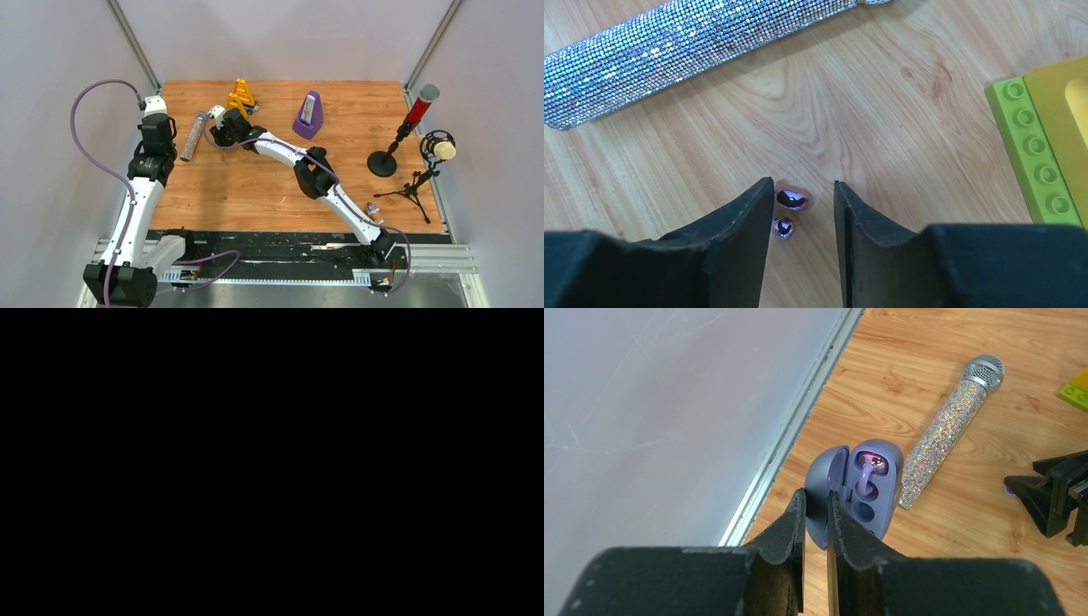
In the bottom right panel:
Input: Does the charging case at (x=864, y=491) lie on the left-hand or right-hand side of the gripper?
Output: right
